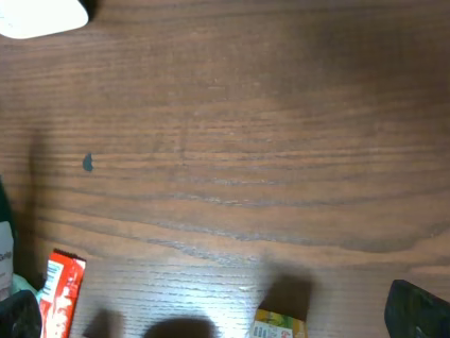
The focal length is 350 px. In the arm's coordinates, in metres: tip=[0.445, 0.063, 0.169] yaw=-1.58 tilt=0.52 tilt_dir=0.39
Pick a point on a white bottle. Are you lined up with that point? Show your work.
White bottle: pixel (22, 19)
Spot straight below the gripper: (254, 245)
Offset right in the picture ≈ -0.187 m
Offset up in the picture ≈ 0.182 m
Picture right, in the arm's axes = (cos(yaw), sin(yaw)) = (cos(-1.58), sin(-1.58)) = (-0.009, -1.000)
Picture up, in the arm's axes = (-sin(yaw), cos(yaw)) = (1.000, -0.009)
Move = offset right × picture right + offset up × picture up = -0.187 × (-0.009, -1.000) + 0.182 × (1.000, -0.009) = (0.184, 0.185) m
Target = tip + move = (0.445, 0.063) + (0.184, 0.185) = (0.629, 0.248) m
Distance to move = √(0.184² + 0.185²) = 0.261 m
Lined up (within 0.02 m)? 0.261 ≥ 0.02, so no
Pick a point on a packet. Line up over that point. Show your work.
Packet: pixel (65, 265)
Spot straight below the gripper: (254, 245)
Offset right in the picture ≈ -0.165 m
Offset up in the picture ≈ -0.023 m
Picture right, in the arm's axes = (cos(yaw), sin(yaw)) = (cos(-1.58), sin(-1.58)) = (-0.009, -1.000)
Picture up, in the arm's axes = (-sin(yaw), cos(yaw)) = (1.000, -0.009)
Move = offset right × picture right + offset up × picture up = -0.165 × (-0.009, -1.000) + (-0.023) × (1.000, -0.009) = (-0.022, 0.165) m
Target = tip + move = (0.445, 0.063) + (-0.022, 0.165) = (0.423, 0.228) m
Distance to move = √((-0.022)² + 0.165²) = 0.166 m
Lined up already (within 0.02 m)? 0.166 ≥ 0.02, so no
